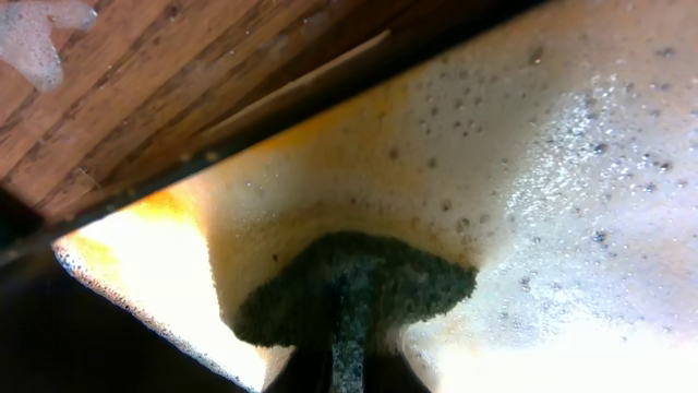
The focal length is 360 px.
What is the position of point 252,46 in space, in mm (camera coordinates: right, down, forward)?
(-17, -27, 64)

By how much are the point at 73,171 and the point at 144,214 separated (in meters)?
0.02

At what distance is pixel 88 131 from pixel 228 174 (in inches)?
1.36

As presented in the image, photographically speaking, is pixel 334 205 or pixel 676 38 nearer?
pixel 676 38

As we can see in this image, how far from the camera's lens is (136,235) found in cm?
9.9

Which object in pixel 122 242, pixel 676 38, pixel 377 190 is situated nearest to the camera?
pixel 676 38

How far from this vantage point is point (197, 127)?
0.251 ft

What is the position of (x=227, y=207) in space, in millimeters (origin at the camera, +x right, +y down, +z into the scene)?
(-29, 3, 85)

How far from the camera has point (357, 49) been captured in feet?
0.20

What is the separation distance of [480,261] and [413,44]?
0.05 metres

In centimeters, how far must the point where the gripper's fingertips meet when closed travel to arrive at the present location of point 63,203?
8.5

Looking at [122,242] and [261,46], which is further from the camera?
[122,242]

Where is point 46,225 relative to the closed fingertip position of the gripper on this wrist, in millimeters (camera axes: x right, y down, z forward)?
(-89, -26, 9)

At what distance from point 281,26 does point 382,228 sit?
4.7cm

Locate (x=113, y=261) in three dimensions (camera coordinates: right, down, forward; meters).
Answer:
(-0.071, 0.020, 0.107)

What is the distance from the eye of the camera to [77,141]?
3.30 inches

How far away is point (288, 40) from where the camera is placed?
6.3 cm

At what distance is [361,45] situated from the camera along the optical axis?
0.202 feet

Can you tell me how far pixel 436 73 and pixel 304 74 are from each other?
0.02 m

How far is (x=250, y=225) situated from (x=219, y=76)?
3.5 cm

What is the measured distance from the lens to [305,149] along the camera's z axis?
2.91 inches

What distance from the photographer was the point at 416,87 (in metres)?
0.07

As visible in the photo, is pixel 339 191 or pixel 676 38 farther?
pixel 339 191

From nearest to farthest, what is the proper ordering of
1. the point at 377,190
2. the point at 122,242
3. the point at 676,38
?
the point at 676,38
the point at 377,190
the point at 122,242

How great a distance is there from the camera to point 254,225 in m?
0.09

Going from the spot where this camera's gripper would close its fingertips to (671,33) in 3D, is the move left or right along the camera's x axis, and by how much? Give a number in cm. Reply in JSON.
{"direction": "right", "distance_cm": 4.9}
